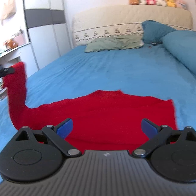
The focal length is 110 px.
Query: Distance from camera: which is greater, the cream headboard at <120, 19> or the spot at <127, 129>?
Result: the cream headboard at <120, 19>
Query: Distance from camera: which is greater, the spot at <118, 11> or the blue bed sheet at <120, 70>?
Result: the spot at <118, 11>
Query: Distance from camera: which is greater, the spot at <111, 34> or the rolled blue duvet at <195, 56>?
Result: the spot at <111, 34>
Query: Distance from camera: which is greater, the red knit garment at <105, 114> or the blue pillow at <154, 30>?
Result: the blue pillow
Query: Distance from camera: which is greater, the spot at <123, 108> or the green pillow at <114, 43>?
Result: the green pillow at <114, 43>
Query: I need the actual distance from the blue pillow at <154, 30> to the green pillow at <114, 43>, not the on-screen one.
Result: about 56.3 cm
